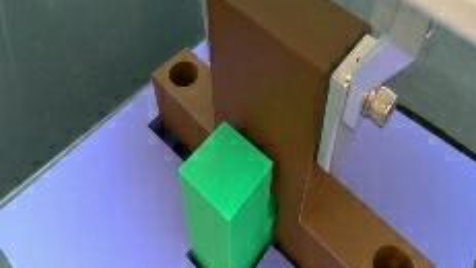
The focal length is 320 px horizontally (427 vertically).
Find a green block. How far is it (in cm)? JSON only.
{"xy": [225, 184], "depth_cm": 13.7}
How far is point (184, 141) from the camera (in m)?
0.217
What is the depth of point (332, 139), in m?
0.122
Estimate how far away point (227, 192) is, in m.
0.135
